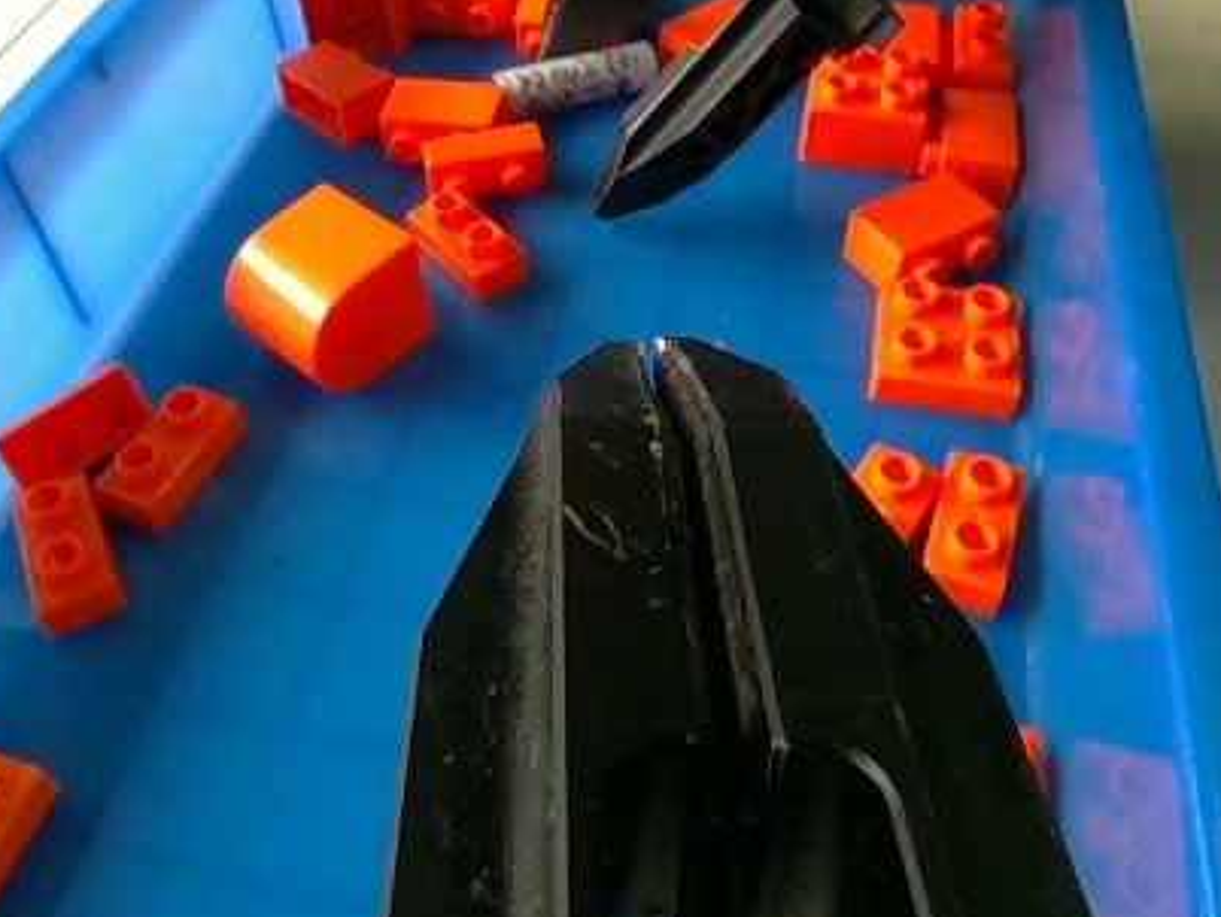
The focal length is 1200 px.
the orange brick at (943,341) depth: 25.5 centimeters
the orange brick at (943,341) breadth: 2.9 centimeters
